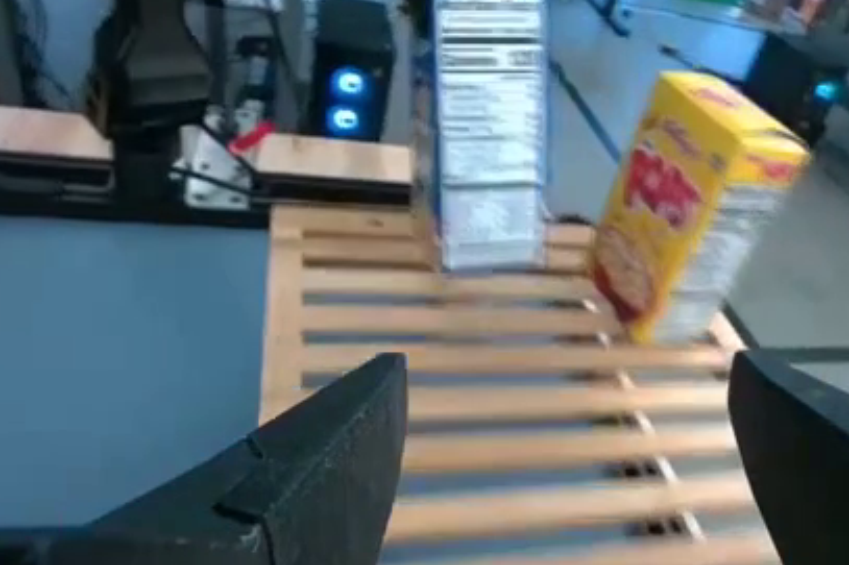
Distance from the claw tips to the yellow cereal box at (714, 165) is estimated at 22 centimeters.
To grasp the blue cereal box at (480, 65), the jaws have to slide left.
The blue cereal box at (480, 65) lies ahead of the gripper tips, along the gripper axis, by 18 centimeters.
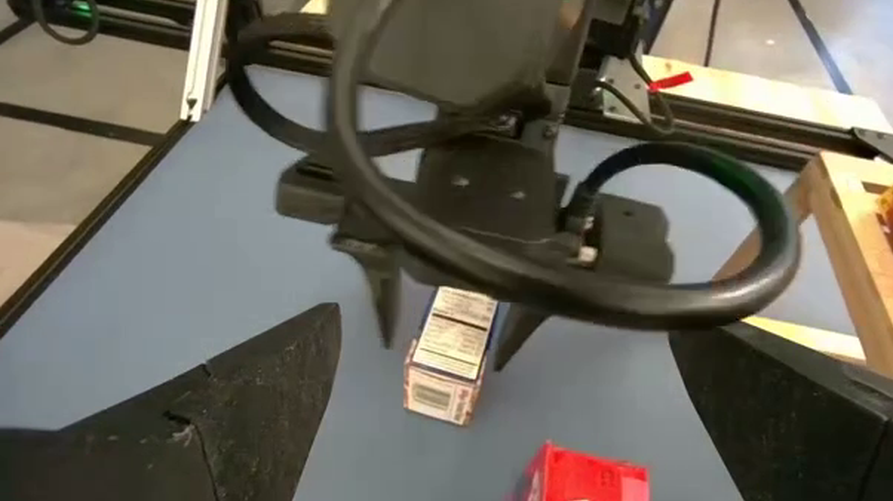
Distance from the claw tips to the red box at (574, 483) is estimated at 11 centimeters.
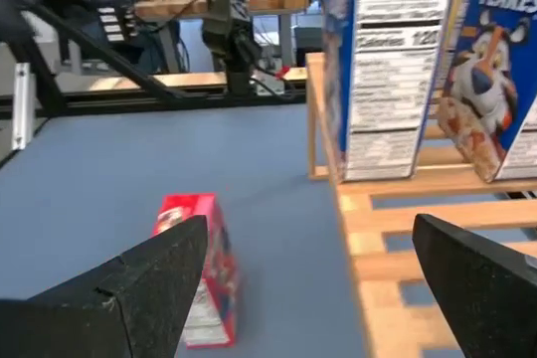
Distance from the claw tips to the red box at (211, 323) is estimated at 18 centimeters.
